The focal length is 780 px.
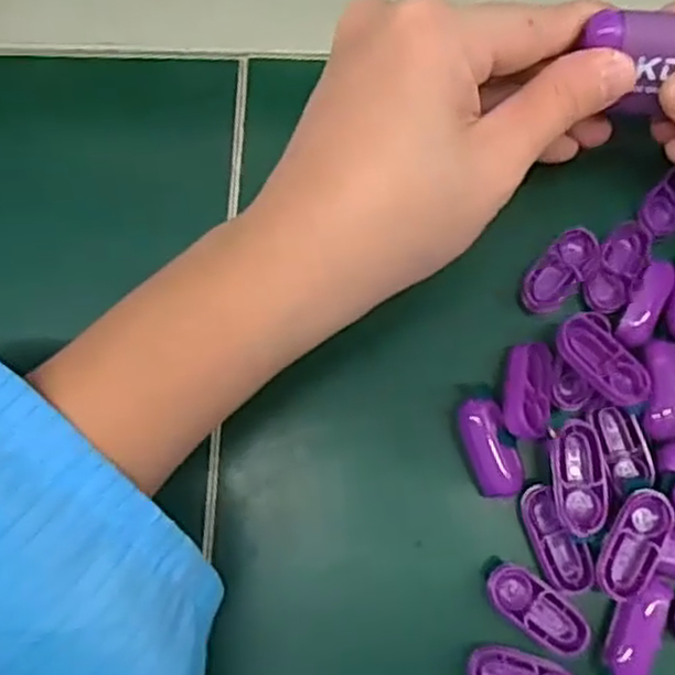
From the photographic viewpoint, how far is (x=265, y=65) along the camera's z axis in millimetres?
297

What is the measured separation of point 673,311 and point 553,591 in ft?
0.333

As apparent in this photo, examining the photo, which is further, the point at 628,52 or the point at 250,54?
the point at 250,54

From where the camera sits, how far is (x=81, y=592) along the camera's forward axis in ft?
0.671

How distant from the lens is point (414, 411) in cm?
28.0

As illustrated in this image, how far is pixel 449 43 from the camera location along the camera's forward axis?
0.628 feet

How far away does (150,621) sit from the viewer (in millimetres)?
215

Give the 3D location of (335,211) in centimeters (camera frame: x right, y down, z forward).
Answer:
(0.0, -3.3, 19.9)

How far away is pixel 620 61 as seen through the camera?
0.212 metres

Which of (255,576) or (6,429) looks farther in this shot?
(255,576)

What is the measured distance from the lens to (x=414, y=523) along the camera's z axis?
272 millimetres

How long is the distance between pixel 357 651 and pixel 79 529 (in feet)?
0.360

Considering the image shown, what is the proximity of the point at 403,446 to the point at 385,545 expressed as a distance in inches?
1.32

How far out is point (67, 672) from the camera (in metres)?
0.210

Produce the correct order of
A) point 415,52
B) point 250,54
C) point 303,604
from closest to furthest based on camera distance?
point 415,52
point 303,604
point 250,54

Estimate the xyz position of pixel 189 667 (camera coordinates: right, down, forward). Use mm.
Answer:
(-40, 90, 225)

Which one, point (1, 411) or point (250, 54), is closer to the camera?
point (1, 411)

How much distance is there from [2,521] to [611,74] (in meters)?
0.197

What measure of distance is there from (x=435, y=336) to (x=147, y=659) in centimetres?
13.8

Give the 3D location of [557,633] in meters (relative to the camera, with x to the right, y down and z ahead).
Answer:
(0.069, 0.092, 0.249)

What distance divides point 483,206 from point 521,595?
4.94 inches

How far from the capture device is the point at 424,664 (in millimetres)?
263

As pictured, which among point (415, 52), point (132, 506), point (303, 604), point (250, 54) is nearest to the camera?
point (415, 52)
